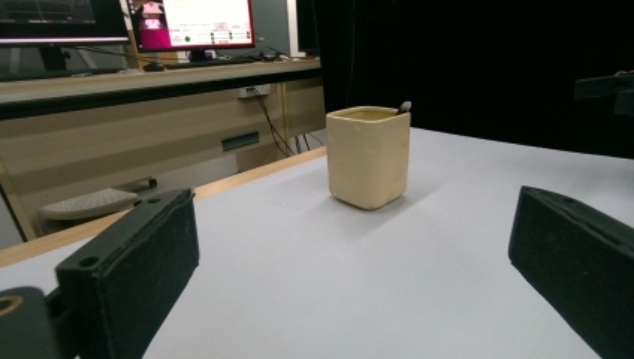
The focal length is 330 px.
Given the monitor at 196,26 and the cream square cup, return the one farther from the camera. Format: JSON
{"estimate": "monitor"}
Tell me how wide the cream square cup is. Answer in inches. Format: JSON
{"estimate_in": 3.7}
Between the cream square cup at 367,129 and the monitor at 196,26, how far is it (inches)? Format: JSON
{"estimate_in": 64.3}
